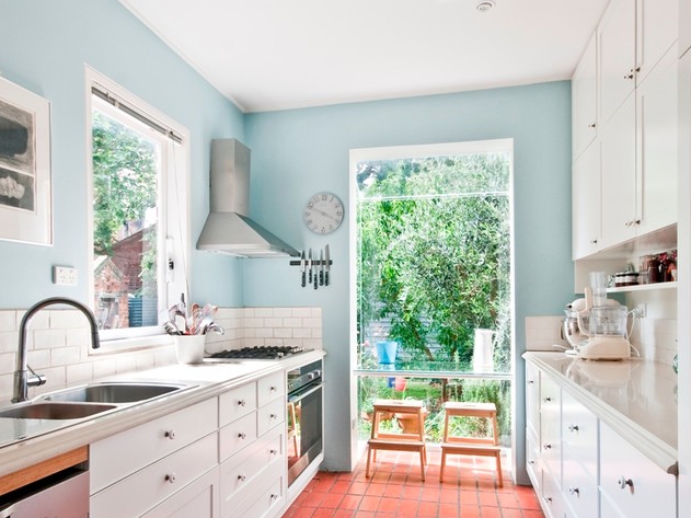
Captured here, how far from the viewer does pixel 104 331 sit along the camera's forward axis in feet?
7.48

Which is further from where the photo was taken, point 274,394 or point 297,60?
point 297,60

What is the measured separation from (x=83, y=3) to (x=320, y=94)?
5.19 ft

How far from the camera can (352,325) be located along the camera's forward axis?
3392 mm

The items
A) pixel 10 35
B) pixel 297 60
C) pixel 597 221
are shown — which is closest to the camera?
pixel 10 35

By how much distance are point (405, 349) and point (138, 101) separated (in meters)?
2.33

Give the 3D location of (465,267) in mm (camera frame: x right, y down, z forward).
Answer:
(906, 79, 3296)

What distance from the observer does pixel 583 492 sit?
5.38 ft

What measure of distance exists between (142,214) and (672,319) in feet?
9.69

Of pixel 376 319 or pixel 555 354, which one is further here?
pixel 376 319

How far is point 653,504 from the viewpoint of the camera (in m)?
1.03

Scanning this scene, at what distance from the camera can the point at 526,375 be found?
2988 millimetres

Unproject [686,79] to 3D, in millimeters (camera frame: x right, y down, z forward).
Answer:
(744, -386, 971)

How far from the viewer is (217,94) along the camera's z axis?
339cm

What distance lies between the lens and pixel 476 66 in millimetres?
3016

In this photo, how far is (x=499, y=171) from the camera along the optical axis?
3303mm

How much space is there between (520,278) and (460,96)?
1.39 metres

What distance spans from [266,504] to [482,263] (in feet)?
7.04

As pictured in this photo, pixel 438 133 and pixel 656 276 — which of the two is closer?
pixel 656 276

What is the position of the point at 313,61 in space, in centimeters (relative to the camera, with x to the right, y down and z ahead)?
(-19, -123, 302)

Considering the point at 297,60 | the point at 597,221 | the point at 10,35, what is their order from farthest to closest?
the point at 297,60 > the point at 597,221 > the point at 10,35

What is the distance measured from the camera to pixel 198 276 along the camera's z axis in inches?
120

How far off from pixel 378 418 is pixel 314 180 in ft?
6.15
